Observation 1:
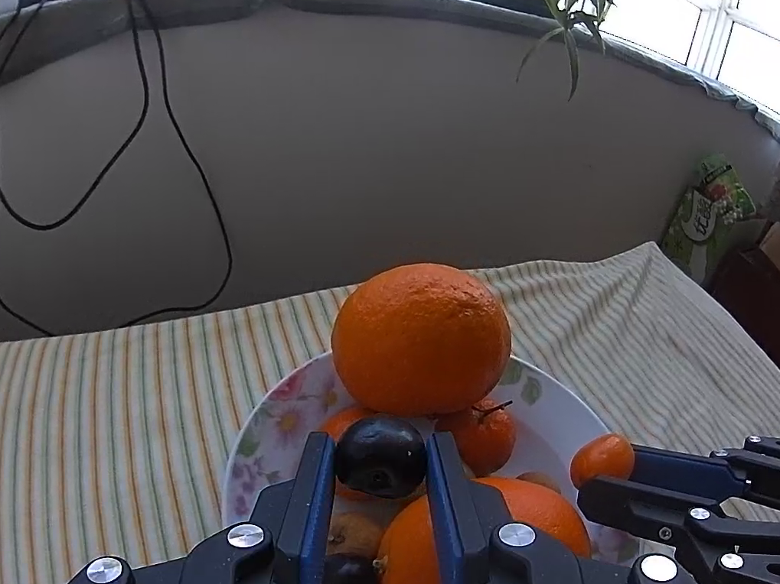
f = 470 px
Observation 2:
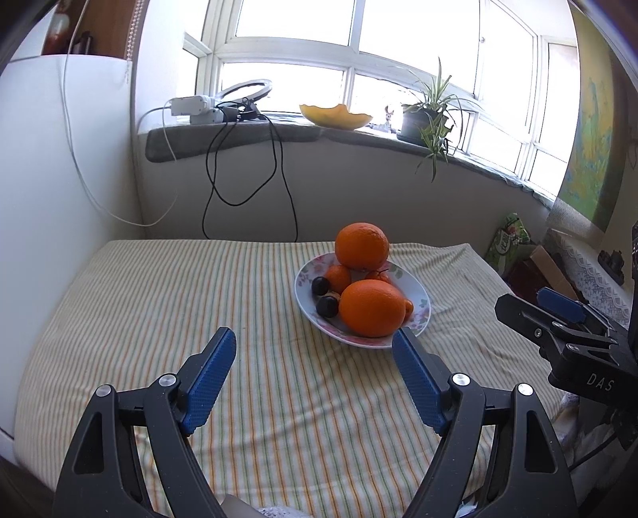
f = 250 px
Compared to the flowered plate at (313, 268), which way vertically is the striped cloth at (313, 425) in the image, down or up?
down
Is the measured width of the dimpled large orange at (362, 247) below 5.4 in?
yes
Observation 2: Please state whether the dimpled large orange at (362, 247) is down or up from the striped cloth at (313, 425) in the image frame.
up
